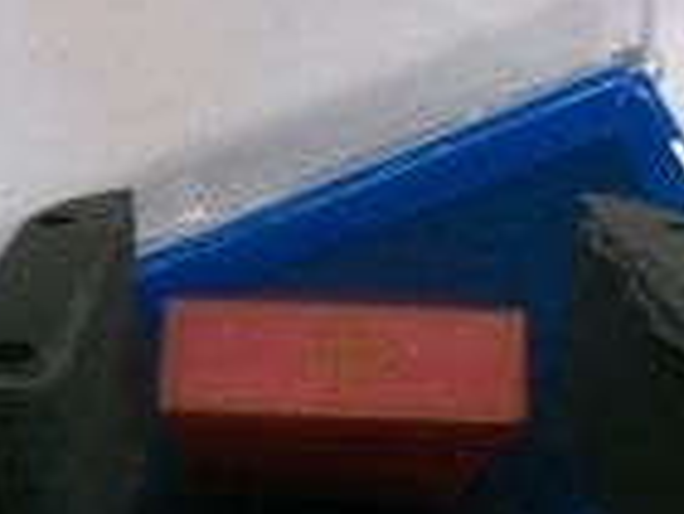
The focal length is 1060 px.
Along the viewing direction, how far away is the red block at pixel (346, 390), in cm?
Roughly 9.9cm

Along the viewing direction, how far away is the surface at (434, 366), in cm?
Roughly 9.5cm

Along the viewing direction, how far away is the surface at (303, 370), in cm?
Roughly 10.2cm

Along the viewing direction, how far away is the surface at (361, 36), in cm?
Roughly 17.5cm

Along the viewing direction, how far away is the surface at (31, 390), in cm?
Roughly 7.7cm

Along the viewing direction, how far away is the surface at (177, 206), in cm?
Roughly 16.2cm

